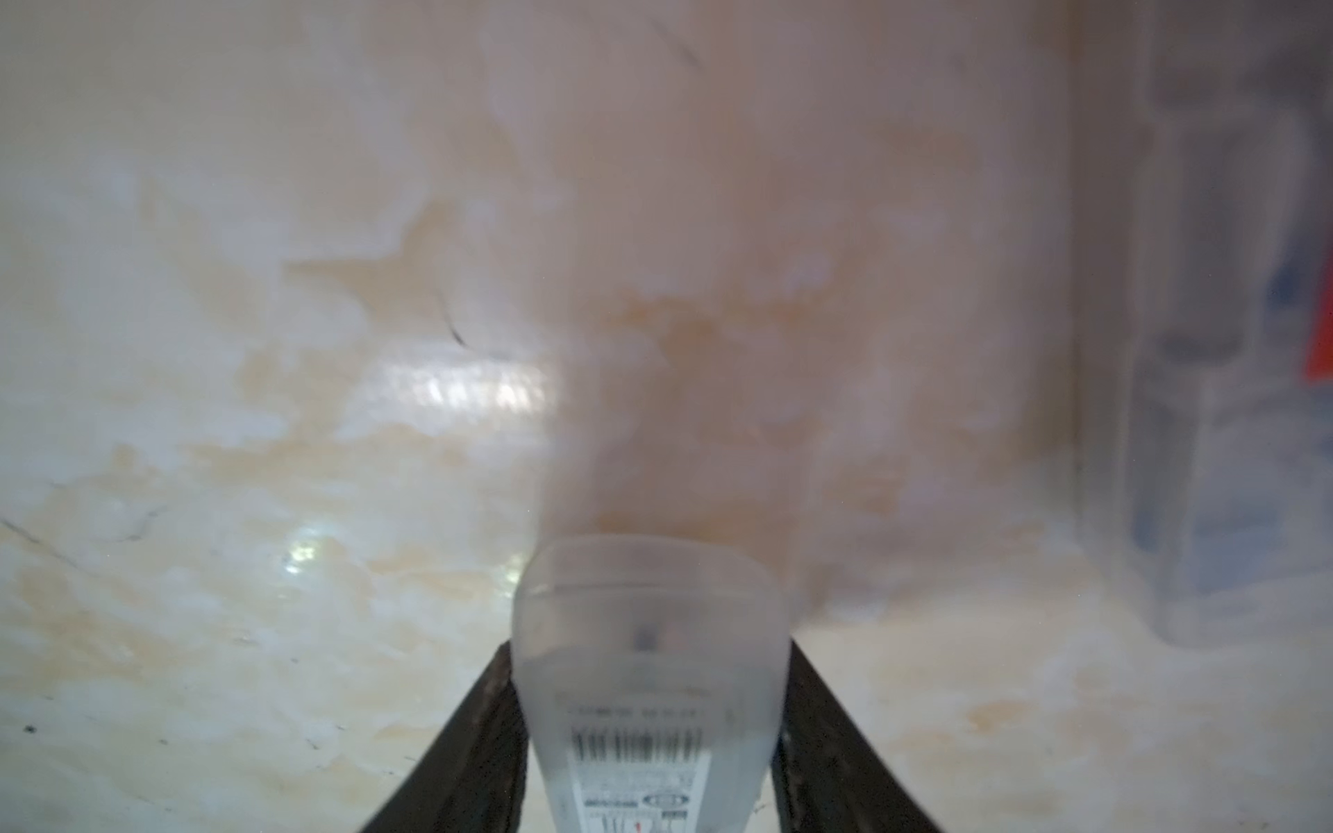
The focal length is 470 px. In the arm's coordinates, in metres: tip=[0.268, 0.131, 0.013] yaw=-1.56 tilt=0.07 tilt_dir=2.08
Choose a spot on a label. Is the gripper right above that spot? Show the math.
Label: at (641, 759)
Where the gripper would land: (654, 670)
Error right in the image: about -0.001 m
Error up in the image: about 0.008 m (measured parallel to the ground, though from here the point appears below the landing spot)
Image right, in the arm's axes = (cos(yaw), sin(yaw)) = (cos(-1.56), sin(-1.56)) = (0.011, -1.000)
Image up, in the arm's axes = (-sin(yaw), cos(yaw)) = (1.000, 0.011)
Move = error right * image right + error up * image up = -0.001 * (0.011, -1.000) + 0.008 * (1.000, 0.011) = (0.008, 0.001) m
Target = tip + move = (0.268, 0.131) + (0.008, 0.001) = (0.276, 0.132) m
Length of the move = sqrt(0.008^2 + 0.001^2) = 0.008 m
Lined up (within 0.02 m)? 0.008 < 0.02, so yes
